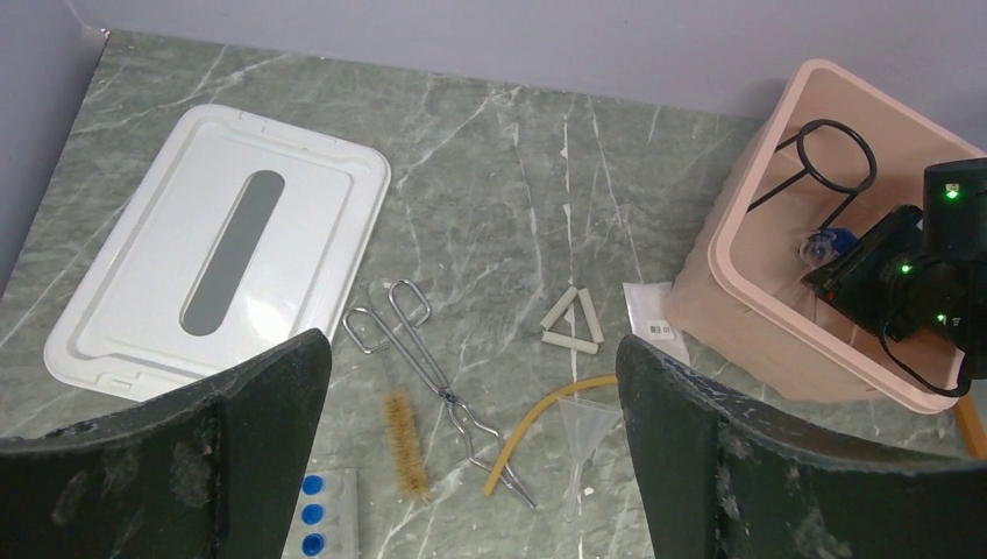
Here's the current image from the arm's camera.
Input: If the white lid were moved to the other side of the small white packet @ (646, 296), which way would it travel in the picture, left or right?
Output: Right.
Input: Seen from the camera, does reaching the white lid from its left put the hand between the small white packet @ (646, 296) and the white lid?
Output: No.
